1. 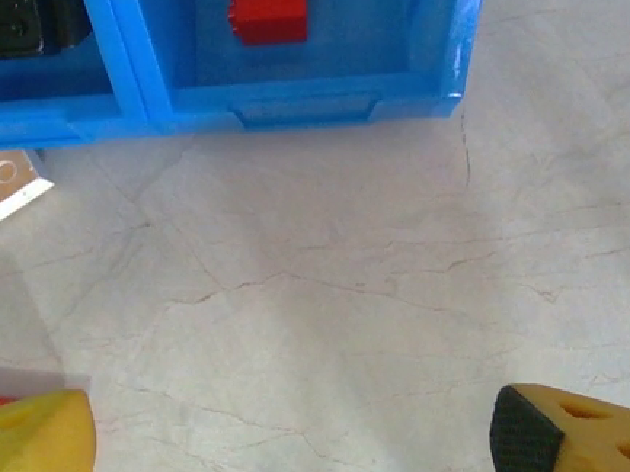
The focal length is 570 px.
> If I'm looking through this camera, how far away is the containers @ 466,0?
Around 9.1 inches
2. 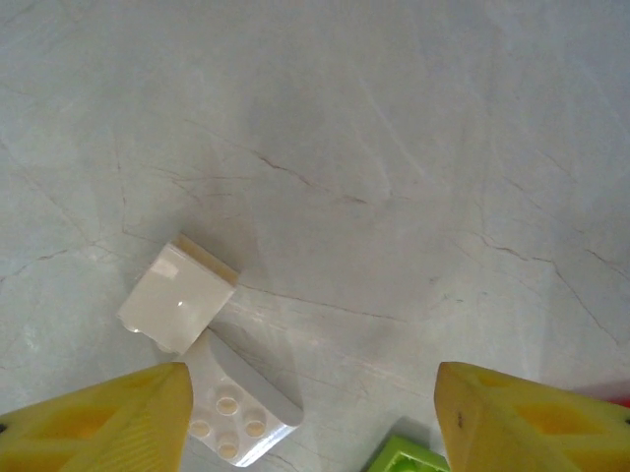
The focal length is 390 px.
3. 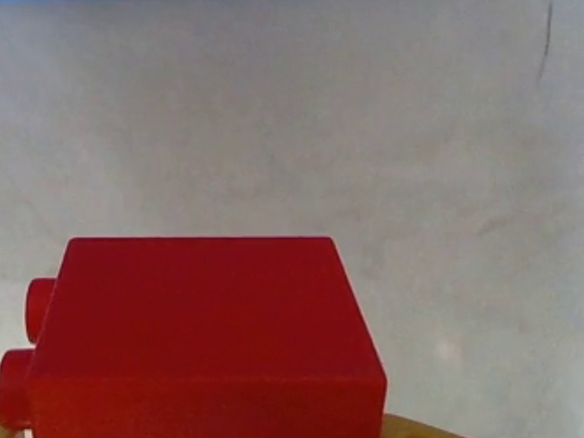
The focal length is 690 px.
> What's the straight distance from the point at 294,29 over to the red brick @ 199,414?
Around 5.7 inches
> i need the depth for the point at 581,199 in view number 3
Around 8.8 inches
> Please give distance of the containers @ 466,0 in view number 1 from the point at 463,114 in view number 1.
Around 4.1 inches
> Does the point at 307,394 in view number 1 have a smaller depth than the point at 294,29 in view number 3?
No
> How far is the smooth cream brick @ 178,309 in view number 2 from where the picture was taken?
Around 6.0 inches
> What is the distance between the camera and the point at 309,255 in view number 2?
Around 6.5 inches
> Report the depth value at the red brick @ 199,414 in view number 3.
Around 3.1 inches
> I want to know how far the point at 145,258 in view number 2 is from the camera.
Around 6.3 inches
